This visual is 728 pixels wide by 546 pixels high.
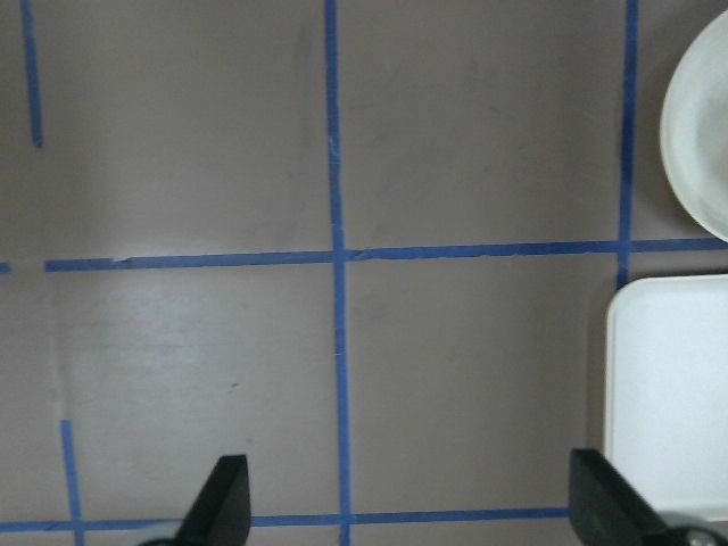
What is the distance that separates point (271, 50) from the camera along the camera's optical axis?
40.6 cm

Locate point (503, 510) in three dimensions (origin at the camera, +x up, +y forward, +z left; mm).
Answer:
(-216, 470, -118)

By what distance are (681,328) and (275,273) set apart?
0.344m

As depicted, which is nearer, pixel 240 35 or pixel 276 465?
pixel 240 35

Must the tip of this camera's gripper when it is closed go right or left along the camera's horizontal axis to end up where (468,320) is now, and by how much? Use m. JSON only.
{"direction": "right", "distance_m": 0.071}

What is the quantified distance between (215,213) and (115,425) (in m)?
0.205

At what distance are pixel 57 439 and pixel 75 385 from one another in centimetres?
5.4

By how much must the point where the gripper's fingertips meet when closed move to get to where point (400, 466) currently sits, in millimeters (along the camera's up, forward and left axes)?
(-114, 302, -16)

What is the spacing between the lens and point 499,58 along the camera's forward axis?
410 mm

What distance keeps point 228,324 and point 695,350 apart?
396mm

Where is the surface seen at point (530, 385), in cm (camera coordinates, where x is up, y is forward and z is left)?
(-10.0, 45.2, -13.7)

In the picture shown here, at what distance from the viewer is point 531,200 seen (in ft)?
1.405

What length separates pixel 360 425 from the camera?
1.495ft

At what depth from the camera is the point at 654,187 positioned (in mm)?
428

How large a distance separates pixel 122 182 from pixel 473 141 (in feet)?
0.928

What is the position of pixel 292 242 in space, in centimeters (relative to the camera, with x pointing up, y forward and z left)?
(2.2, 43.0, 6.4)

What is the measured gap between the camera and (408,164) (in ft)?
1.384

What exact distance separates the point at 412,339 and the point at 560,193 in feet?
0.559

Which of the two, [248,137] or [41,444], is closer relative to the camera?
[248,137]

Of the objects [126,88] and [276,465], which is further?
[276,465]

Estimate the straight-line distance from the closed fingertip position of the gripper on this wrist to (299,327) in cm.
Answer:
29.1

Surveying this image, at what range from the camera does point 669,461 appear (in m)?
0.459

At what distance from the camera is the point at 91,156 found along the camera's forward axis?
1.365 ft

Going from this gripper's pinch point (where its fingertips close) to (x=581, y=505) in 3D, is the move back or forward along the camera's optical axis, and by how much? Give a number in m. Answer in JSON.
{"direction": "back", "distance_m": 0.022}

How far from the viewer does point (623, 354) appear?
1.459ft
